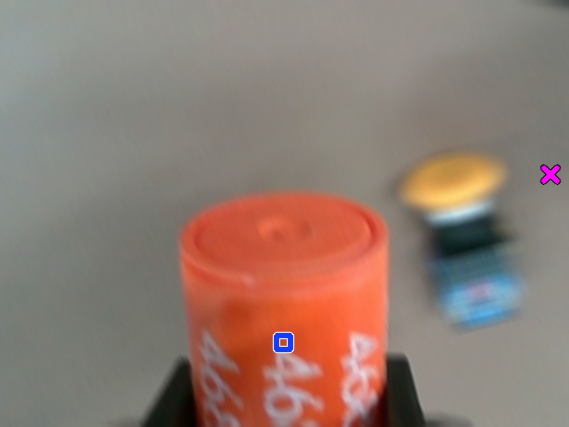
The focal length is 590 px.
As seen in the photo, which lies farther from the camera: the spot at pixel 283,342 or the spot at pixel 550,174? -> The spot at pixel 550,174
